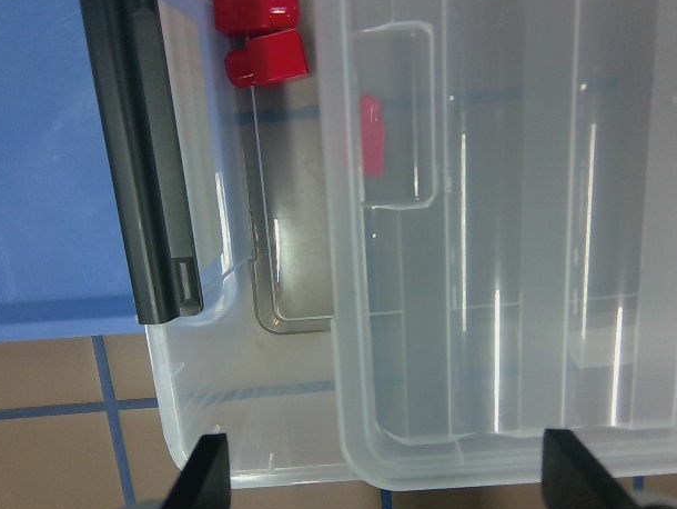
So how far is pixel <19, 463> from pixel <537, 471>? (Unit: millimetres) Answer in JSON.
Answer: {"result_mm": 452}
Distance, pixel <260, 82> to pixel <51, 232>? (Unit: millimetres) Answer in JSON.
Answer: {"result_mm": 217}
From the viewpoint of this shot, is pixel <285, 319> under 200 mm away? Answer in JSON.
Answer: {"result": false}
